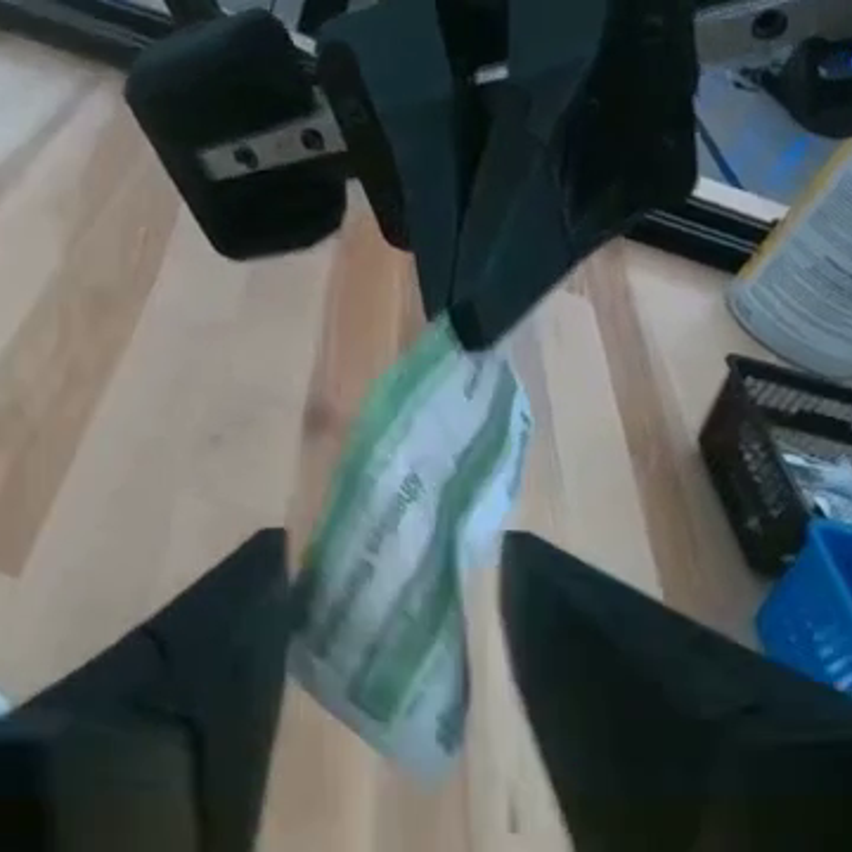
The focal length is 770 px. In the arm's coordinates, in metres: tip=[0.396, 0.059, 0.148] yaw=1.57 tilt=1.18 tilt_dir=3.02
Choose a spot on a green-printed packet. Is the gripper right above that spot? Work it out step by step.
Green-printed packet: pixel (415, 543)
Spot straight below the gripper: (397, 558)
Offset right in the picture ≈ 0.001 m
Offset up in the picture ≈ 0.000 m
Picture right, in the arm's axes = (cos(yaw), sin(yaw)) = (cos(1.57), sin(1.57)) = (0.001, 1.000)
Picture up, in the arm's axes = (-sin(yaw), cos(yaw)) = (-1.000, 0.001)
Move = offset right × picture right + offset up × picture up = 0.001 × (0.001, 1.000) + 0.000 × (-1.000, 0.001) = (0.000, 0.001) m
Target = tip + move = (0.396, 0.059) + (0.000, 0.001) = (0.396, 0.060) m
Length of the move = √(0.000² + 0.001²) = 0.001 m
Lined up (within 0.02 m)? 0.001 < 0.02, so yes
